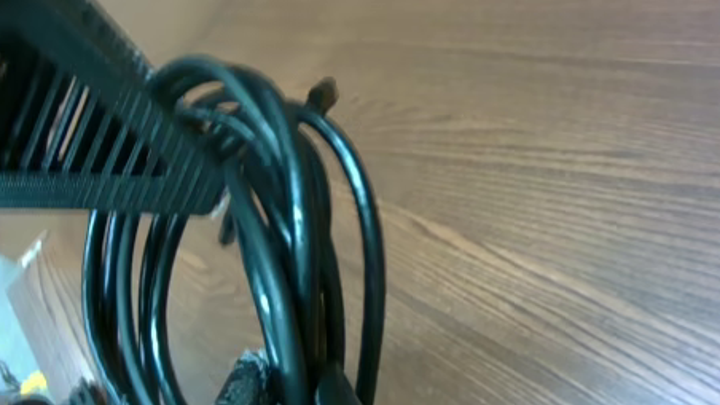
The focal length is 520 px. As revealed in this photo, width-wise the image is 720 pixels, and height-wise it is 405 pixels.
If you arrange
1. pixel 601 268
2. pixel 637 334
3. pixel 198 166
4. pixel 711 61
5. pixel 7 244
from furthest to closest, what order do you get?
pixel 7 244
pixel 711 61
pixel 601 268
pixel 637 334
pixel 198 166

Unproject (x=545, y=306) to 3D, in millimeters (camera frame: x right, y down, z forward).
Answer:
(141, 80, 415)

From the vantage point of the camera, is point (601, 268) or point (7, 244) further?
point (7, 244)

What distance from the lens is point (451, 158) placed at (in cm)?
53.7

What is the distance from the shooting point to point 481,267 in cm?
45.8

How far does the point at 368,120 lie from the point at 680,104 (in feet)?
1.022

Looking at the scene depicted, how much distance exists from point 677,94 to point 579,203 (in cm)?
12.3

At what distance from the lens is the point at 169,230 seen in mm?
140

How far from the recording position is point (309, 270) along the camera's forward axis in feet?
0.329

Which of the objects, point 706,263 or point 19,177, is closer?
point 19,177

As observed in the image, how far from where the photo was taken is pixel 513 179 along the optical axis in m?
0.489

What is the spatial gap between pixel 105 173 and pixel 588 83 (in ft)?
1.577

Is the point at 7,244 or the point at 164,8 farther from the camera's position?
the point at 164,8

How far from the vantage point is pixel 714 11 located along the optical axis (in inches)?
18.99

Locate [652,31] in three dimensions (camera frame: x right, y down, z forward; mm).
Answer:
(267, -158, 502)

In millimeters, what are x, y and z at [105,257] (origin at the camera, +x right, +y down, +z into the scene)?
(-71, 15, 138)

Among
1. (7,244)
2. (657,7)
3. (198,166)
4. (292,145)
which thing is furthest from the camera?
(7,244)

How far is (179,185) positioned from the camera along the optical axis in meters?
0.130

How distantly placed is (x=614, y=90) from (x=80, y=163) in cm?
47.9

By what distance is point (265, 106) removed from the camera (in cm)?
11.6

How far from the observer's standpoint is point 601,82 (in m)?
0.499

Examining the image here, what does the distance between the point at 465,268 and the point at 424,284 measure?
39mm

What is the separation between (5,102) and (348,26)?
69.8 cm
